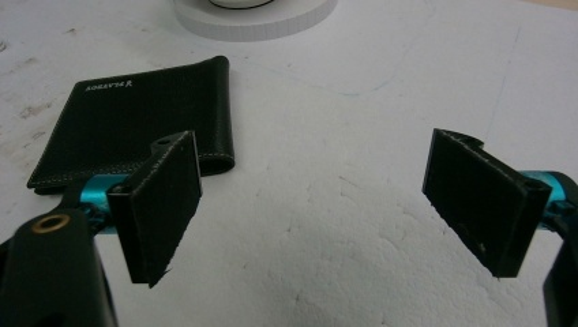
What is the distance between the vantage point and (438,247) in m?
0.14

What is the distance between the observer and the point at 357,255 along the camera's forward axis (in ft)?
0.46

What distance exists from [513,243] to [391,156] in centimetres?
10.4

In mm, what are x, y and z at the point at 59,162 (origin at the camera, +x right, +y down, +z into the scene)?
(-128, 0, 164)

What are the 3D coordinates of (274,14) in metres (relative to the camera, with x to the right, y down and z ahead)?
(-0.012, -0.130, 0.257)

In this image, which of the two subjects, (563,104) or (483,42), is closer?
(563,104)

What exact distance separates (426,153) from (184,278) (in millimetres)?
146

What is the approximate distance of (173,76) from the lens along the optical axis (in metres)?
0.21

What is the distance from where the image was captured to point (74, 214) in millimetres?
67

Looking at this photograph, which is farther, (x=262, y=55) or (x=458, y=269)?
(x=262, y=55)

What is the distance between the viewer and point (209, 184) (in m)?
0.17

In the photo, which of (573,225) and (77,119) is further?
(77,119)

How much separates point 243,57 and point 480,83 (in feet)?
0.58

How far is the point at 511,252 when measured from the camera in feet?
0.24

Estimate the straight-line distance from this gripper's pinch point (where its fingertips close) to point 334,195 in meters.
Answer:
0.05

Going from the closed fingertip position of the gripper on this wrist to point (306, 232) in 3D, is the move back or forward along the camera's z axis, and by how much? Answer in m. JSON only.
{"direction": "forward", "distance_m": 0.035}

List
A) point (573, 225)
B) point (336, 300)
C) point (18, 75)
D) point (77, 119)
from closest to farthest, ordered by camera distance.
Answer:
point (573, 225) → point (336, 300) → point (77, 119) → point (18, 75)

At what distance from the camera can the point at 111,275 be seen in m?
0.14

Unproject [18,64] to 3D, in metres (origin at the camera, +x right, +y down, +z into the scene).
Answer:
(-0.235, -0.086, 0.256)

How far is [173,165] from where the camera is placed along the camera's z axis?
8.7cm

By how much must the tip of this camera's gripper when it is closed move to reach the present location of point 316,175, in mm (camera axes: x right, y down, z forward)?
(7, 0, 56)

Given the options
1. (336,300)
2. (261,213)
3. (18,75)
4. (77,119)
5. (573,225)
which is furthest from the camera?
(18,75)

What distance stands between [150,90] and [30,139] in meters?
0.09

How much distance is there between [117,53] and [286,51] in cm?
14.9

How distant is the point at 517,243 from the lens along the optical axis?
0.07 m

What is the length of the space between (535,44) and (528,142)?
0.11 metres

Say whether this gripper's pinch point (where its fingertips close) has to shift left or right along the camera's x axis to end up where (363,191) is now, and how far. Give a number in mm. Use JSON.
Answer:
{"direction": "right", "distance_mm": 31}
